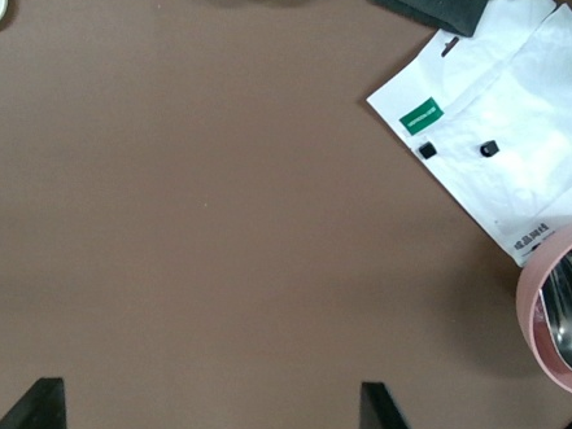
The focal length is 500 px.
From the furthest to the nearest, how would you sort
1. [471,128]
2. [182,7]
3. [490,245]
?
[490,245], [471,128], [182,7]

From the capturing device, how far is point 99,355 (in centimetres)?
59.3

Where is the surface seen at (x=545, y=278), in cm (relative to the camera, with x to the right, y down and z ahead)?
(24.9, 6.1, 49.9)

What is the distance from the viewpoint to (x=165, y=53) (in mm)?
515

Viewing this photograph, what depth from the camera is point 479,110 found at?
543mm

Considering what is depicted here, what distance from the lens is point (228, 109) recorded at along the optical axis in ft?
1.75

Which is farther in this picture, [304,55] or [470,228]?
[470,228]

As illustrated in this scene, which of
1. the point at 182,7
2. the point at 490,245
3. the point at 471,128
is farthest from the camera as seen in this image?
the point at 490,245

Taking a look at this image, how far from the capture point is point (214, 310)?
1.927ft

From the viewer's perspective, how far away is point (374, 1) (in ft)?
1.69

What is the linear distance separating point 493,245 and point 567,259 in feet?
0.24

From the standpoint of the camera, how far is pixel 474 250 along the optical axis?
23.14 inches

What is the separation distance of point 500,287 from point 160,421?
443 mm

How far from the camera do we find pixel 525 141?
0.55 metres

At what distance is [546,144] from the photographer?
1.825ft

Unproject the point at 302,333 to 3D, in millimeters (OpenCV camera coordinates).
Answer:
(19, 142, 601)

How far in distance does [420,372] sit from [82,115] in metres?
0.49

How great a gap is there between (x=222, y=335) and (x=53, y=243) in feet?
0.73

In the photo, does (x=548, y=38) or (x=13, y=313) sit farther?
(x=13, y=313)

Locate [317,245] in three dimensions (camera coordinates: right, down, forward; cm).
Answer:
(3.4, 3.5, 57.5)

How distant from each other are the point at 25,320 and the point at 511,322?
0.58 meters

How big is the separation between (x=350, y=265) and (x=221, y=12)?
0.31 metres

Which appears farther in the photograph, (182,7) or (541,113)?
(541,113)
